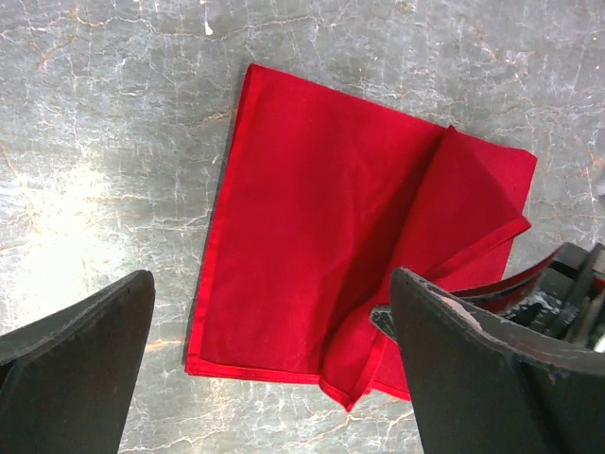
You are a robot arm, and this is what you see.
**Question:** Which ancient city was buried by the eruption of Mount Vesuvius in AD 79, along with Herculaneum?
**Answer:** Pompeii

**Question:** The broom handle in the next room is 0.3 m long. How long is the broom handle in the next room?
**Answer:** The broom handle is 0.3 m long.

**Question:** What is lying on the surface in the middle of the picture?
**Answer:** It is a red cloth, like a napkin.

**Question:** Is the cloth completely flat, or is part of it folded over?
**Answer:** Part of it is folded over

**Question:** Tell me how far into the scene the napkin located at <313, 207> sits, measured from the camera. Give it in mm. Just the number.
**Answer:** 316

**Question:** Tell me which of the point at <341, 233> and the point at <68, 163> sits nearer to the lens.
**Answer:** point at <68, 163>

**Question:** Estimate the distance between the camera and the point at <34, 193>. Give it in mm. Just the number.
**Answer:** 246

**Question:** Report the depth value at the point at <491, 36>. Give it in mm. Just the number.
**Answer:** 350

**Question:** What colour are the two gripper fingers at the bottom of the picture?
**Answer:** Black or dark grey

